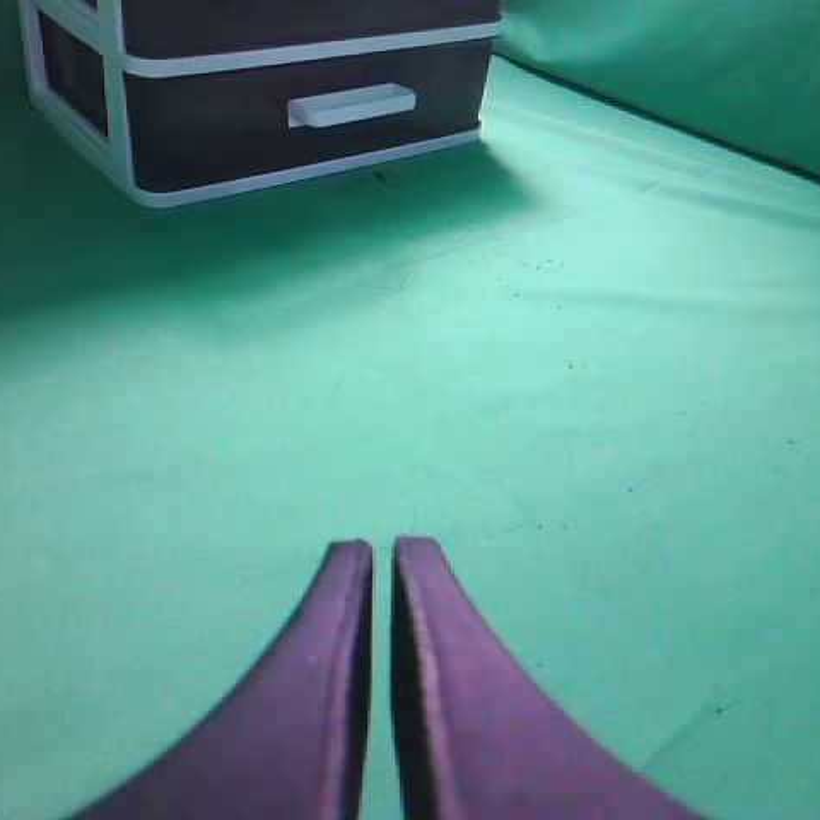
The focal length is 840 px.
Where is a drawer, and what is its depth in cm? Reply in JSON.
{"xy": [204, 128], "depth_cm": 60.0}
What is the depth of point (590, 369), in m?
0.50
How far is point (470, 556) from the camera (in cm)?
37.6
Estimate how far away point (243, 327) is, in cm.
50.0
